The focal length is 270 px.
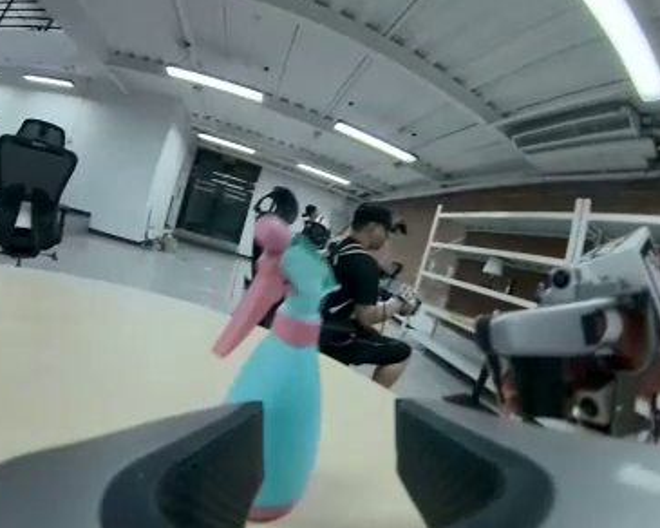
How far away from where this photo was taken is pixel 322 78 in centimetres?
288.1

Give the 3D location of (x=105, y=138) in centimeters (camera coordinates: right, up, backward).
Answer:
(-401.6, 228.1, -383.0)

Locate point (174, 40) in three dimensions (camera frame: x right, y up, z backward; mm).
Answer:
(-1861, 2703, -2479)

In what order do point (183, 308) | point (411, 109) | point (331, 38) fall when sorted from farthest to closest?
1. point (411, 109)
2. point (331, 38)
3. point (183, 308)

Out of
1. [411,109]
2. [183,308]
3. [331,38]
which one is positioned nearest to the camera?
[183,308]

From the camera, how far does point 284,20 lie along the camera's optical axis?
6.624 feet

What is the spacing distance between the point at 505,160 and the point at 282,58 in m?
3.14

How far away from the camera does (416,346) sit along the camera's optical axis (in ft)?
11.63

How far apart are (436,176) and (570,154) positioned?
2.49 m

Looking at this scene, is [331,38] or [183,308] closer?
[183,308]

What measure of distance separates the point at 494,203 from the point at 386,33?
2654 millimetres

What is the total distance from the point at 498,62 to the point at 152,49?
3998mm

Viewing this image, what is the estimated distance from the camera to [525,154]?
8.372 ft

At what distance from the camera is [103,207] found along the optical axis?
4085 millimetres

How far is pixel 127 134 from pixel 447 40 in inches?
201.11

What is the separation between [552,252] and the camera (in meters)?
2.55

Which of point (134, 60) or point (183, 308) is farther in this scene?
point (134, 60)

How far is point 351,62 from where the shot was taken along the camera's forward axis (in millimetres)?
2450

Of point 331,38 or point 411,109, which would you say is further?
point 411,109

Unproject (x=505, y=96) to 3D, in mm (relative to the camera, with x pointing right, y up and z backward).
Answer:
(1696, 1628, -2141)

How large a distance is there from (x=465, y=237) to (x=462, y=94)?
83.17 inches

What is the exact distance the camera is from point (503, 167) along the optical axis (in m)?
3.47

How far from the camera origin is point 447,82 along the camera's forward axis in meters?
2.18
